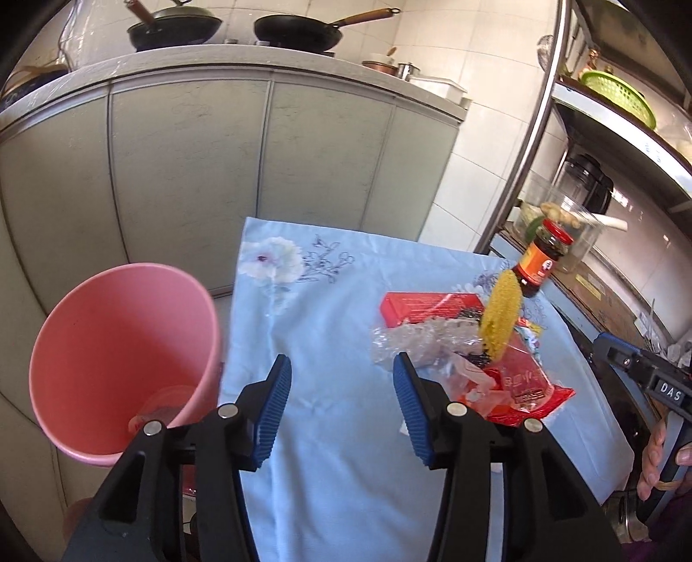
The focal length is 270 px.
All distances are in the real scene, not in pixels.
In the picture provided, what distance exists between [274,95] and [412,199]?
2.279ft

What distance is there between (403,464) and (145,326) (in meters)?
0.330

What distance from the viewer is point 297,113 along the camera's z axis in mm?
566

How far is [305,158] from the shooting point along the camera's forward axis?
0.674 meters

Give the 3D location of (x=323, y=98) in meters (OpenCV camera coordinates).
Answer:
(-0.056, -0.515, 0.567)

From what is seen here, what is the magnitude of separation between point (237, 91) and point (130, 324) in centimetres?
54.0

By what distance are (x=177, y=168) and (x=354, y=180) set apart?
543 mm

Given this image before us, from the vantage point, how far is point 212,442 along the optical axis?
0.060 m

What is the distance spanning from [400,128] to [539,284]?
0.670 metres

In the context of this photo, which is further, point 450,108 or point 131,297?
point 450,108

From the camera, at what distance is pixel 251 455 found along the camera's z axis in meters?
0.062

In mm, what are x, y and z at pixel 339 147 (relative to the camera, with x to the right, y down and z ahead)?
(-16, -430, 701)

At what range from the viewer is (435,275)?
36.3cm

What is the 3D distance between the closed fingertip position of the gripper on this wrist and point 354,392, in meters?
0.092

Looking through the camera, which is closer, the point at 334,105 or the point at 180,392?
the point at 180,392

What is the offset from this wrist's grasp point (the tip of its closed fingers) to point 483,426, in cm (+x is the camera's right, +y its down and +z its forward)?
(4.3, 0.6, -6.4)

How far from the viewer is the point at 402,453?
0.175 meters

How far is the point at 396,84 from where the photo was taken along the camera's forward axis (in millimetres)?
611

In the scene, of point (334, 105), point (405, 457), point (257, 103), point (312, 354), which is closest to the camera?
point (405, 457)

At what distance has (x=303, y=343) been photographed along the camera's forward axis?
233mm

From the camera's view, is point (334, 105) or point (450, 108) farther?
point (450, 108)

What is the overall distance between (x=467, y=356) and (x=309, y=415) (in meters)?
0.144

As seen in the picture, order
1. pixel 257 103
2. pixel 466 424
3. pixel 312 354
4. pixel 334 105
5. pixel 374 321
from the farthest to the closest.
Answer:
pixel 334 105 → pixel 257 103 → pixel 374 321 → pixel 312 354 → pixel 466 424

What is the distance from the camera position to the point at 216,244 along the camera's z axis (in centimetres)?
70.0

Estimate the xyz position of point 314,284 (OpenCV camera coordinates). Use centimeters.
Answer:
(-3.4, -1.0, 29.3)

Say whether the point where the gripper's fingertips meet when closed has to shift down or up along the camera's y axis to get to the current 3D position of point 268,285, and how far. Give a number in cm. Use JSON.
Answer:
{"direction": "up", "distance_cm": 4.4}

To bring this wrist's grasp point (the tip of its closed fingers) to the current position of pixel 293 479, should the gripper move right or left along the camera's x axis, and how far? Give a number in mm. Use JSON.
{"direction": "left", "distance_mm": 33}
